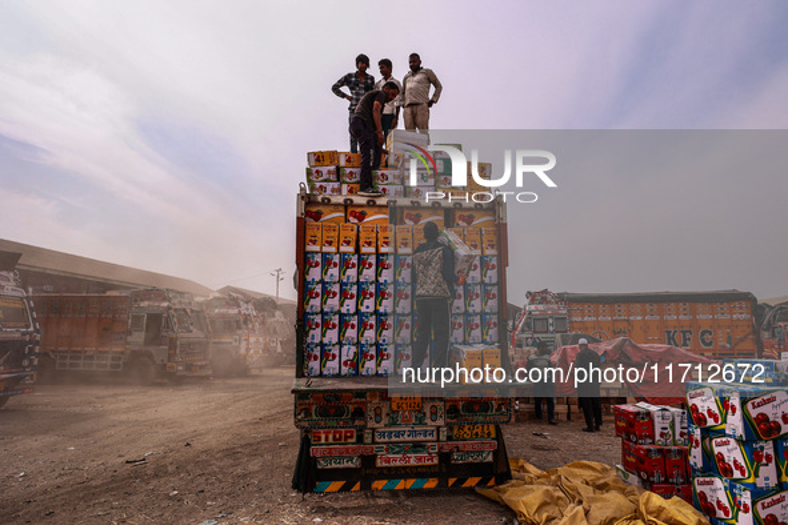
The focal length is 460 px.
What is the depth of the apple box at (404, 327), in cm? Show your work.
Opposite edges: (403, 315), (403, 344)
Real size ≈ 35.1 cm
Size in the image = 344 − 315 = 29 px
Depth = focal length × real size / size in the image = 460 × 35.1 / 29 = 556.8 cm
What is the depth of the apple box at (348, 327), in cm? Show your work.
Opposite edges: (349, 314), (348, 344)
Real size ≈ 35.2 cm
Size in the image = √((349 − 348)² + (344 − 314)²) = 30 px
Depth = focal length × real size / size in the image = 460 × 35.2 / 30 = 539.7 cm
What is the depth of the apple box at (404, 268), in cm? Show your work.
Opposite edges: (403, 255), (403, 284)
Real size ≈ 35.9 cm
Size in the image = 284 − 255 = 29 px
Depth = focal length × real size / size in the image = 460 × 35.9 / 29 = 569.4 cm
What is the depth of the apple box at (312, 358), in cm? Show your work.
Opposite edges: (313, 344), (312, 377)
Real size ≈ 37.1 cm
Size in the image = √((313 − 312)² + (377 − 344)²) = 33 px
Depth = focal length × real size / size in the image = 460 × 37.1 / 33 = 517.2 cm
